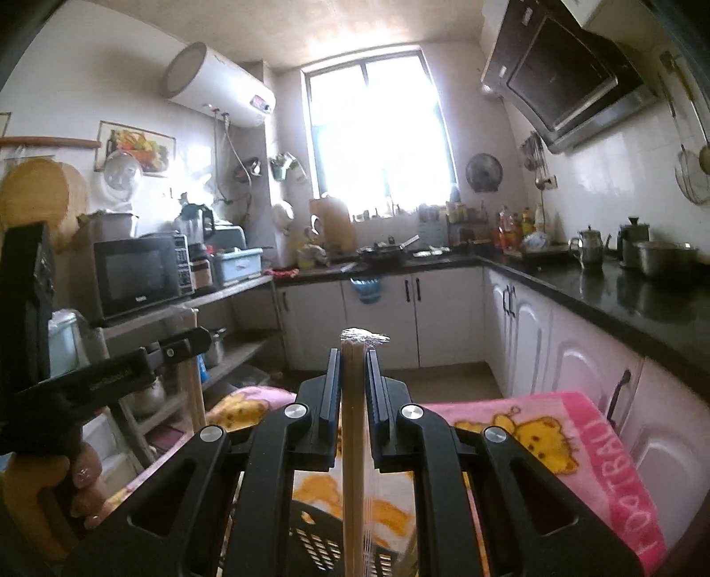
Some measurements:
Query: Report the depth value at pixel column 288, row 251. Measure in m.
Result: Roughly 2.10m
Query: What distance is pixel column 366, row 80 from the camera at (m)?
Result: Roughly 1.91m
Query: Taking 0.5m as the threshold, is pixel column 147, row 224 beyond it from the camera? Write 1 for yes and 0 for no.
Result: 1
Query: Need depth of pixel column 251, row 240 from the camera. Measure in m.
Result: Roughly 1.92m
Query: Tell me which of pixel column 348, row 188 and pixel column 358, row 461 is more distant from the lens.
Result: Pixel column 348, row 188
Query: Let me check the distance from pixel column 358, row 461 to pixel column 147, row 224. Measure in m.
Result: Roughly 1.56m
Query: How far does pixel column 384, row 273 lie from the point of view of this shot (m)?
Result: Roughly 1.51m
